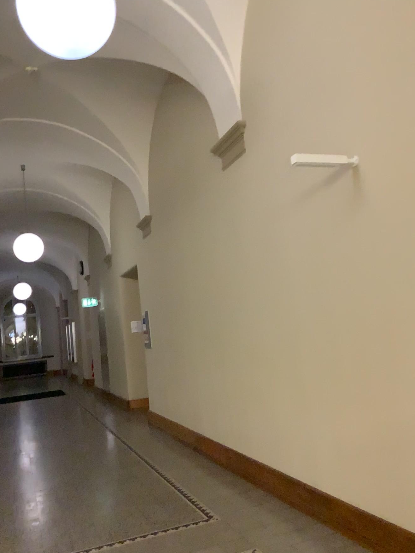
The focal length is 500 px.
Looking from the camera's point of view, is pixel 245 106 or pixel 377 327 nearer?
pixel 377 327

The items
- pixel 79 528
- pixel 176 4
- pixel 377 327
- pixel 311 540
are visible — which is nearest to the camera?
pixel 377 327

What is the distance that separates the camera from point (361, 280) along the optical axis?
10.2 feet

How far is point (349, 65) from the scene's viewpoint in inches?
121

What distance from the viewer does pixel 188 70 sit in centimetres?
485

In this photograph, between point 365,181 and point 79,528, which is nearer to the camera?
point 365,181

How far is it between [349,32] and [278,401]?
9.18 feet

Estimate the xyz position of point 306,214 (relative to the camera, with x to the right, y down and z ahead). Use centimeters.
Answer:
(72, -45, 364)

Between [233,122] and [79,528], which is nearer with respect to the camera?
[79,528]

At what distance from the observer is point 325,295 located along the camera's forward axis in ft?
11.4

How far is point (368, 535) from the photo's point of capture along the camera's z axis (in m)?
3.12

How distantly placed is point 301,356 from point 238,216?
1.54m

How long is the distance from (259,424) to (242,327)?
88 cm

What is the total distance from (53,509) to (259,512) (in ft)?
5.96

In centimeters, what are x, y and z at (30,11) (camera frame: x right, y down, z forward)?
(-86, -129, 242)

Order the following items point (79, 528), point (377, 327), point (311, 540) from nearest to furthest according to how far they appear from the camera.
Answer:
point (377, 327) < point (311, 540) < point (79, 528)

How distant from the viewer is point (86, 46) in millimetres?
2465

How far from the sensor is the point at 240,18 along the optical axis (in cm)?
426

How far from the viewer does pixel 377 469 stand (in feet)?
10.1

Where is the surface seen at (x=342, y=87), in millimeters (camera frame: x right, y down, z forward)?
(853, -1200, 3154)

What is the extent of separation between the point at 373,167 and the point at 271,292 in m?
1.54

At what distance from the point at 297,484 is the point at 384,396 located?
4.55 ft

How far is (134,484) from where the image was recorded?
4.89m
